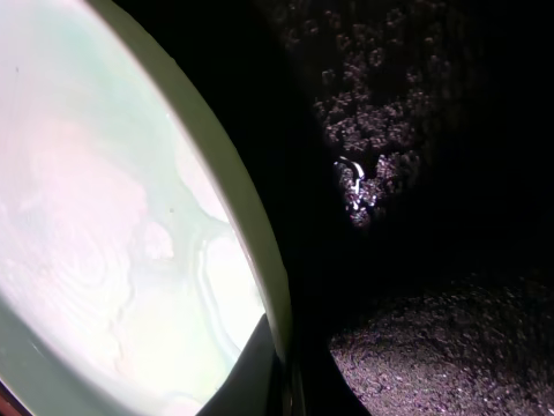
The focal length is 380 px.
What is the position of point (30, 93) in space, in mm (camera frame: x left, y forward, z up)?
(76, 115, 35)

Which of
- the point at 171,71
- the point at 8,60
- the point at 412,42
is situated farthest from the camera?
the point at 8,60

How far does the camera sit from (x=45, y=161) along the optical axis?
12.6 cm

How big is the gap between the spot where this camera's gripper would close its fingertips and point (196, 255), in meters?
0.034

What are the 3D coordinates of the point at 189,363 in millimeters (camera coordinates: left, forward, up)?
(30, 131, -54)

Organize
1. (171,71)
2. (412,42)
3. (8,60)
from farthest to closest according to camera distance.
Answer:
(8,60) → (171,71) → (412,42)

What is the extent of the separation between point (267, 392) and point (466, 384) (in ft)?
0.156

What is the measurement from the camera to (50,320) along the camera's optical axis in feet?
0.564

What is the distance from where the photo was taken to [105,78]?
0.096 metres

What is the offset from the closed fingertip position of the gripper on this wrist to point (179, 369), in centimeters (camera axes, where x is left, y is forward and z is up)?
(3.6, 4.1, -2.4)

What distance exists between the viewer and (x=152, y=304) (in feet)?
0.421

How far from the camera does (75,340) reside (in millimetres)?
169

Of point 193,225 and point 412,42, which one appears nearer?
point 412,42

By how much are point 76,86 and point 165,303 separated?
0.233ft

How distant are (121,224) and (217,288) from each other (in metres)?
0.039

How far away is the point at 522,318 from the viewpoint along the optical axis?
0.230 ft

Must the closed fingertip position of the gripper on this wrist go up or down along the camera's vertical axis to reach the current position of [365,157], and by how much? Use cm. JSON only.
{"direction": "up", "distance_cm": 4.4}

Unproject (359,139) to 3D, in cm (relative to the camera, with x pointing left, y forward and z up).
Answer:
(-1.6, 7.2, 1.3)

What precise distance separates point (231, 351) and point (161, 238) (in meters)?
0.041

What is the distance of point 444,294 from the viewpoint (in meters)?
0.076

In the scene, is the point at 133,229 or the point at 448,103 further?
the point at 133,229

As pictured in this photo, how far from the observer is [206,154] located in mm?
83

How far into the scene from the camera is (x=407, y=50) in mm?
62

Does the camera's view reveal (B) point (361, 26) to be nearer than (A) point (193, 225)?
Yes

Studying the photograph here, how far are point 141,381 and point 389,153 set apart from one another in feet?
0.460

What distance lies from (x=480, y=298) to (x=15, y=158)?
0.498 feet

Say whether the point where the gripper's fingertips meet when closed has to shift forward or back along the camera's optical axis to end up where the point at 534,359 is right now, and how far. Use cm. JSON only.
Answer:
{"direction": "back", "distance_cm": 2.3}
